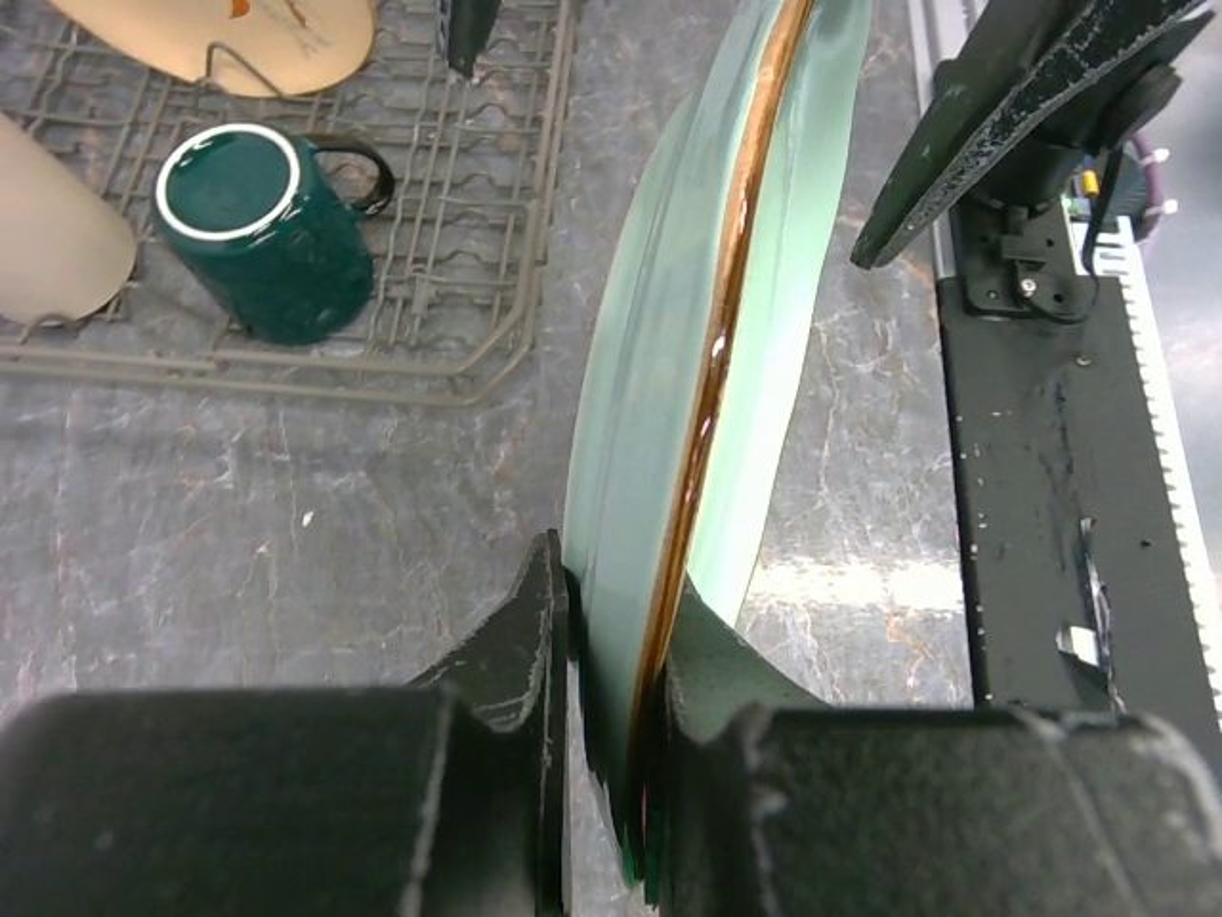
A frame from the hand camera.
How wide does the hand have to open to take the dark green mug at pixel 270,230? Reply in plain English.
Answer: To grasp the dark green mug at pixel 270,230, the gripper must open about 10.6 cm.
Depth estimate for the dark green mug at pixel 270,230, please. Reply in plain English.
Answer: Measured from the camera, the dark green mug at pixel 270,230 is 35.3 cm away.
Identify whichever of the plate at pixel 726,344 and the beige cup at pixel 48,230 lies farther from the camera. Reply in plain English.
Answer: Between the plate at pixel 726,344 and the beige cup at pixel 48,230, the greater distance from the camera belongs to the beige cup.
